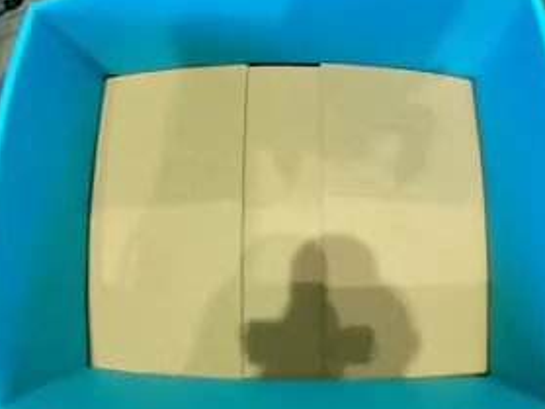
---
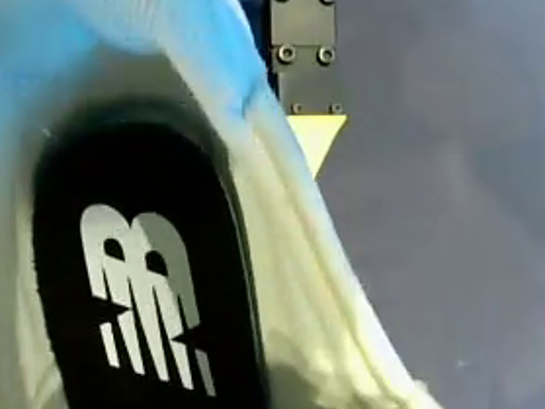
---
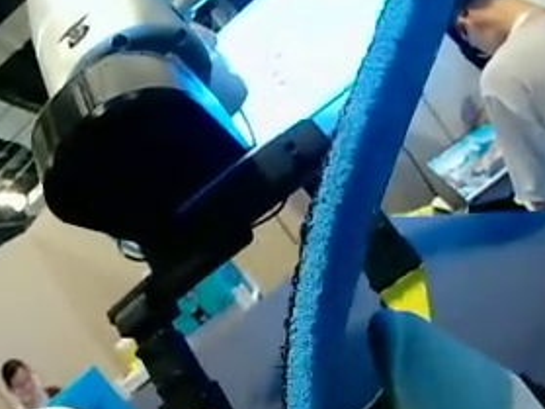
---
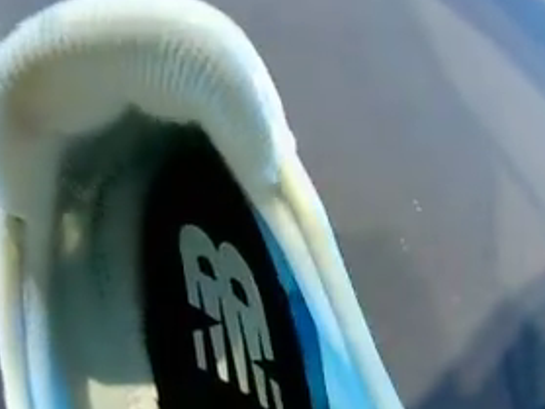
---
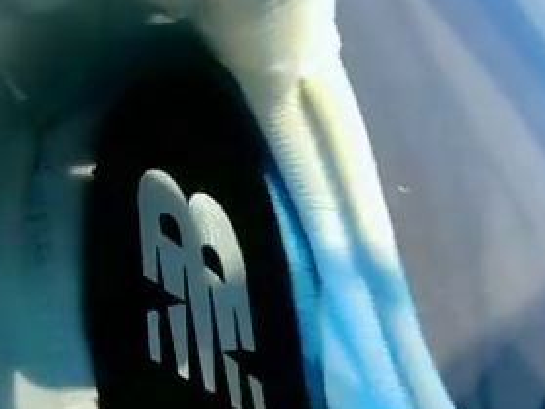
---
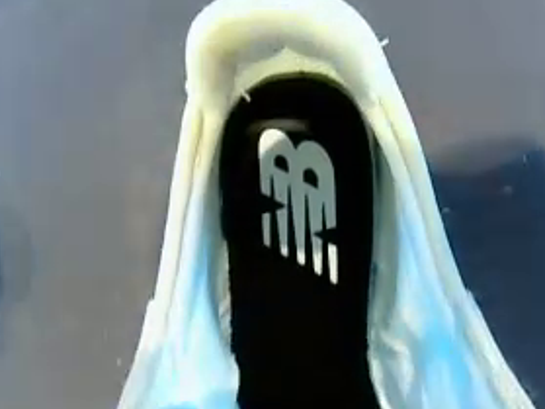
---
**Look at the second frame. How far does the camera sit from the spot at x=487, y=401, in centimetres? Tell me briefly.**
Estimated at 16.6 cm.

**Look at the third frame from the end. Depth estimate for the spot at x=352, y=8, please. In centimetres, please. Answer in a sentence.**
It's about 20.4 cm away.

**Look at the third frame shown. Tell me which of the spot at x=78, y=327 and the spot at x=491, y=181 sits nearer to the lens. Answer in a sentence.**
That would be the spot at x=491, y=181.

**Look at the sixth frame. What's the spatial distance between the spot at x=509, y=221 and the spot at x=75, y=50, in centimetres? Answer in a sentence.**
The distance is about 26.6 cm.

